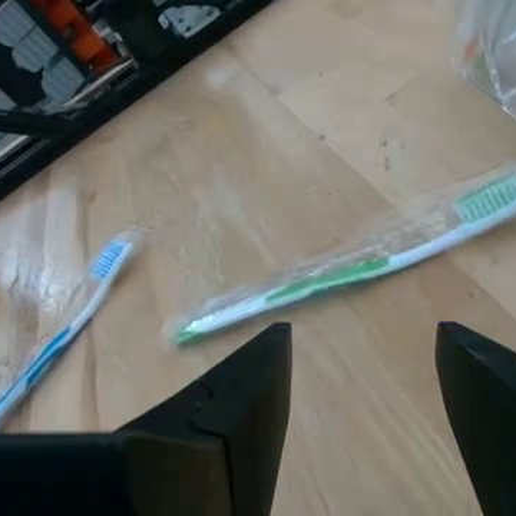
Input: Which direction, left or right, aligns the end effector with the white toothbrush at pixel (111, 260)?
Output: left
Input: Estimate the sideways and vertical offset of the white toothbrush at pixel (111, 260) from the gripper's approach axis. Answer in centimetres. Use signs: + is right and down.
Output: (-15.3, 5.4)
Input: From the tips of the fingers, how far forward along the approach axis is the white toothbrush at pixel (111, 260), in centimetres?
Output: 19.8
